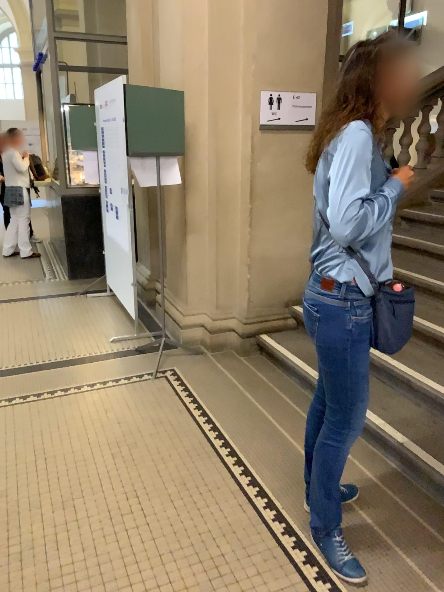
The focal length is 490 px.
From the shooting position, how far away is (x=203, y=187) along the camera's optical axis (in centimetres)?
355

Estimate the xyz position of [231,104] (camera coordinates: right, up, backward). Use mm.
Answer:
(56, 1281, -3332)

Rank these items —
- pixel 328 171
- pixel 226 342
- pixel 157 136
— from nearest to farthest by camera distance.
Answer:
pixel 328 171
pixel 157 136
pixel 226 342

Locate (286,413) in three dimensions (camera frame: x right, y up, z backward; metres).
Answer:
(0.37, -0.69, -2.86)

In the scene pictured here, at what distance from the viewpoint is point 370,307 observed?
1627 mm

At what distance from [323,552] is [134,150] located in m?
2.60

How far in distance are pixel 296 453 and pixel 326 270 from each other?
124 centimetres

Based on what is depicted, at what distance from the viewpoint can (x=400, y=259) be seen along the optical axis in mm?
3770

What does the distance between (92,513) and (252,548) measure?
688 millimetres

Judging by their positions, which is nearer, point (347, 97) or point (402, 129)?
point (347, 97)

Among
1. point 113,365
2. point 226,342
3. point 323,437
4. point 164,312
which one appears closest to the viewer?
point 323,437

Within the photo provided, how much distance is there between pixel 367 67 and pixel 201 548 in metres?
1.80

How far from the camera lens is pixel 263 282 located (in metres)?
3.61

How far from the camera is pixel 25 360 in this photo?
3529 millimetres

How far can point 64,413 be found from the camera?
112 inches

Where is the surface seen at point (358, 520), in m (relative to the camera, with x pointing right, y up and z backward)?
(0.56, -0.94, -2.06)

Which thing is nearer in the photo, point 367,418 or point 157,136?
point 367,418

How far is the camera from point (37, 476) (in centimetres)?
231

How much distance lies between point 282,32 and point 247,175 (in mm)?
918

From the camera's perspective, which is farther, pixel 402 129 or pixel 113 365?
pixel 402 129

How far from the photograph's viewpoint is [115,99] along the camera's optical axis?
3.60m

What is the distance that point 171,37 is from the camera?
11.8 ft

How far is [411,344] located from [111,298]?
9.86 ft
